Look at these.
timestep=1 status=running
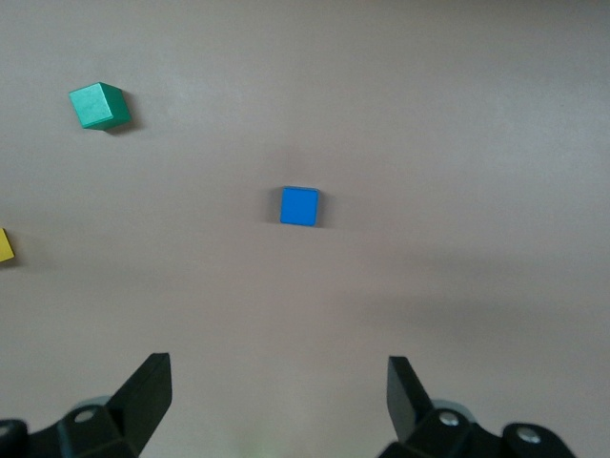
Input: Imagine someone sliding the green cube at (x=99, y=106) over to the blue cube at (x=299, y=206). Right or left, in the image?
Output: Right.
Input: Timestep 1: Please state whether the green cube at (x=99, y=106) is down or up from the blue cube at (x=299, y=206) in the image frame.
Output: Up.
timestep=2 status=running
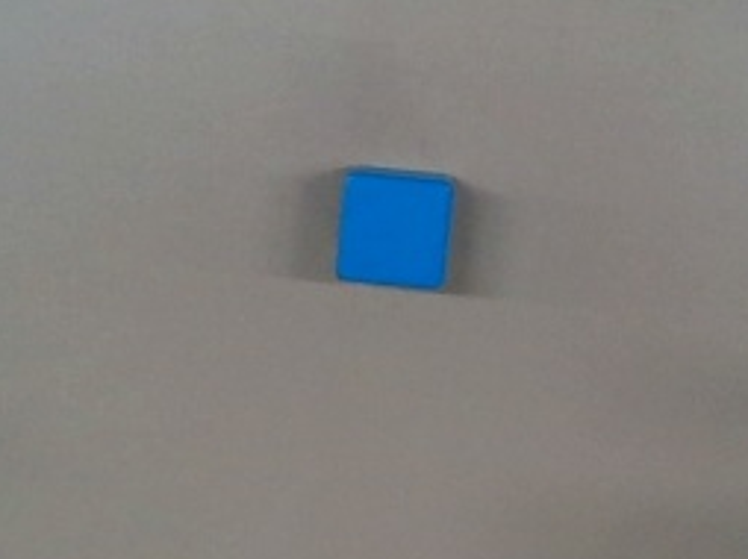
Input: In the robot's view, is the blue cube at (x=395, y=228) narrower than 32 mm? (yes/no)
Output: No.
